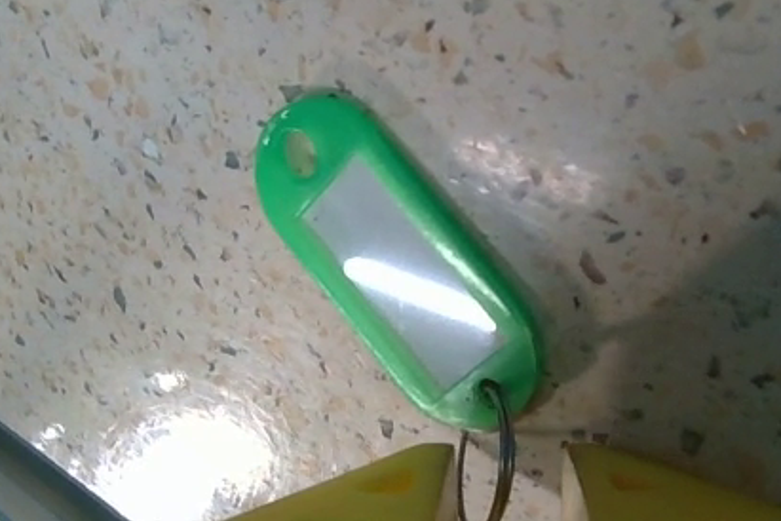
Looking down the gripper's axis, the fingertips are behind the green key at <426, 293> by 12 mm.
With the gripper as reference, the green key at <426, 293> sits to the left.
